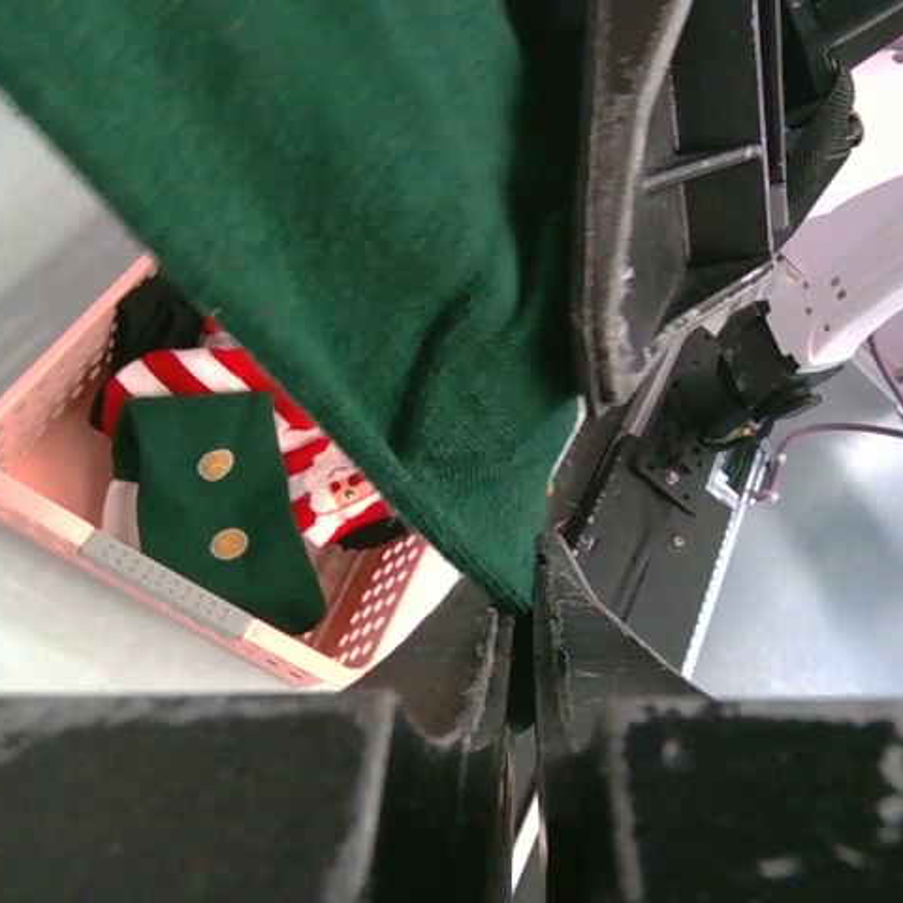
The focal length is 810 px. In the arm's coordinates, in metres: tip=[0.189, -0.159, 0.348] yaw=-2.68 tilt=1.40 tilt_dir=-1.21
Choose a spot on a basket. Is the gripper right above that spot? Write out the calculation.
Basket: at (34, 456)
Spot straight below the gripper: (188, 763)
Error right in the picture ≈ -0.107 m
Error up in the picture ≈ 0.142 m
Picture right, in the arm's axes = (cos(yaw), sin(yaw)) = (cos(-2.68), sin(-2.68)) = (-0.895, -0.445)
Picture up, in the arm's axes = (-sin(yaw), cos(yaw)) = (0.445, -0.895)
Move = error right × picture right + error up × picture up = -0.107 × (-0.895, -0.445) + 0.142 × (0.445, -0.895) = (0.159, -0.079) m
Goal = tip + move = (0.189, -0.159) + (0.159, -0.079) = (0.348, -0.238) m
Distance to move = √(0.159² + (-0.079)²) = 0.178 m
Lined up (within 0.02 m)? 0.178 ≥ 0.02, so no
